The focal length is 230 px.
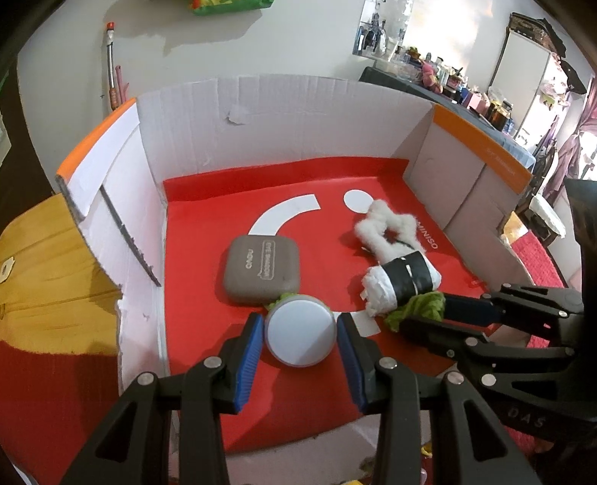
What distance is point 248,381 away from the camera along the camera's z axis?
0.079 meters

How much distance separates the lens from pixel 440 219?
217 mm

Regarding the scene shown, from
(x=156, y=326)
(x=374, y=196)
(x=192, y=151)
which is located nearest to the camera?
(x=156, y=326)

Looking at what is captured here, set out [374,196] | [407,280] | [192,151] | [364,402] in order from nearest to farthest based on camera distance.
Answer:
[364,402] < [407,280] < [192,151] < [374,196]

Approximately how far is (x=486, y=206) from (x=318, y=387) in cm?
20.5

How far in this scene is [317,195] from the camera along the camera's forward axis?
0.716ft

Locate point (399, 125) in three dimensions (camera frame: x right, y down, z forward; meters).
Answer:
(0.103, -0.122, 0.201)

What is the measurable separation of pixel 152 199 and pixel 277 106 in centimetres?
12.3

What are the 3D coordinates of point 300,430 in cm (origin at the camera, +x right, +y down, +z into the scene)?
(0.1, 9.9, 9.3)

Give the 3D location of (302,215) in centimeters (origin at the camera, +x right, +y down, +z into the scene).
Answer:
(0.3, -2.4, 20.1)

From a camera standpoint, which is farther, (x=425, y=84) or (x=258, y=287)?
(x=425, y=84)

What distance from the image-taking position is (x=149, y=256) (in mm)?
132

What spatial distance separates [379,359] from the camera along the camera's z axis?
2.97 inches

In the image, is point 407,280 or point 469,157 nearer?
point 407,280

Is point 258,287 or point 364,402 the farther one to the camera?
point 258,287

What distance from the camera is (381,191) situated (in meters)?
0.233

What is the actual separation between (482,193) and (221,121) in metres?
0.234

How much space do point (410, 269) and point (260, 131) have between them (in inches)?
6.21

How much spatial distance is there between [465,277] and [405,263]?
0.081 m

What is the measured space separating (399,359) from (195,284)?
0.145 meters

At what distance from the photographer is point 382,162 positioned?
0.233m

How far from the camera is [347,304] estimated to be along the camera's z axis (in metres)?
0.151

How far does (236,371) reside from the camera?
0.233ft
